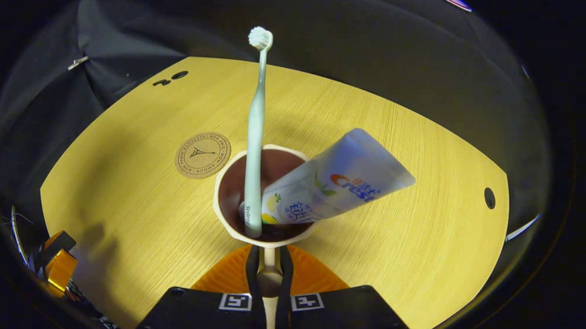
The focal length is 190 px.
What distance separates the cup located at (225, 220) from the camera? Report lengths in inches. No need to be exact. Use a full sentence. The depth of the cup located at (225, 220) is 4 inches.
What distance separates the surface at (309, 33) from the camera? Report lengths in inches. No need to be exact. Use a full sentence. The depth of the surface at (309, 33) is 11 inches.
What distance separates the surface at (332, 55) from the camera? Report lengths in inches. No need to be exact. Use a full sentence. The depth of the surface at (332, 55) is 12 inches.
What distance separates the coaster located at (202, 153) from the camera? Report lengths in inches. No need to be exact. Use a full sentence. The depth of the coaster located at (202, 153) is 10 inches.
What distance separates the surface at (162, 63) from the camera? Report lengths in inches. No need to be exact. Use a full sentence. The depth of the surface at (162, 63) is 20 inches.
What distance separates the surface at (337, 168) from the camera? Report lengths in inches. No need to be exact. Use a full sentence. The depth of the surface at (337, 168) is 3 inches.
